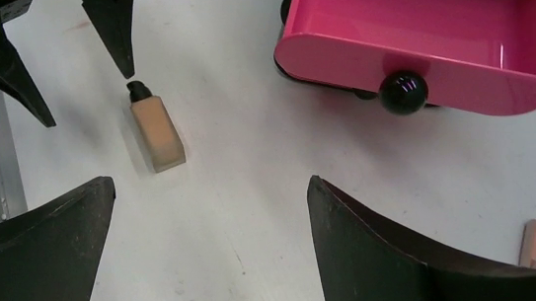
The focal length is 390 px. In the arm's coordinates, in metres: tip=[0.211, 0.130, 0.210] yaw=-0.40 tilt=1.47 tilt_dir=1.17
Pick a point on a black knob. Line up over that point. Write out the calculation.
Black knob: pixel (403, 91)
Where the gripper would land: (212, 298)
Gap right in the image ≈ 0.117 m
Gap up in the image ≈ 0.093 m
Image right, in the arm's axes = (cos(yaw), sin(yaw)) = (cos(-0.40), sin(-0.40)) = (0.921, -0.389)
Image up, in the arm's axes = (-sin(yaw), cos(yaw)) = (0.389, 0.921)
Move = gap right × image right + gap up × image up = 0.117 × (0.921, -0.389) + 0.093 × (0.389, 0.921) = (0.144, 0.040) m
Target = tip + move = (0.211, 0.130) + (0.144, 0.040) = (0.355, 0.170) m
Distance to move = √(0.144² + 0.040²) = 0.149 m
Lined up before moving (within 0.02 m)? 0.149 ≥ 0.02, so no
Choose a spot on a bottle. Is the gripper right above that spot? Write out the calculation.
Bottle: pixel (158, 132)
Where the gripper would land: (212, 298)
Gap right in the image ≈ -0.053 m
Gap up in the image ≈ 0.139 m
Image right, in the arm's axes = (cos(yaw), sin(yaw)) = (cos(-0.40), sin(-0.40)) = (0.921, -0.389)
Image up, in the arm's axes = (-sin(yaw), cos(yaw)) = (0.389, 0.921)
Move = gap right × image right + gap up × image up = -0.053 × (0.921, -0.389) + 0.139 × (0.389, 0.921) = (0.005, 0.149) m
Target = tip + move = (0.211, 0.130) + (0.005, 0.149) = (0.216, 0.279) m
Distance to move = √(0.005² + 0.149²) = 0.149 m
Lined up (within 0.02 m)? 0.149 ≥ 0.02, so no
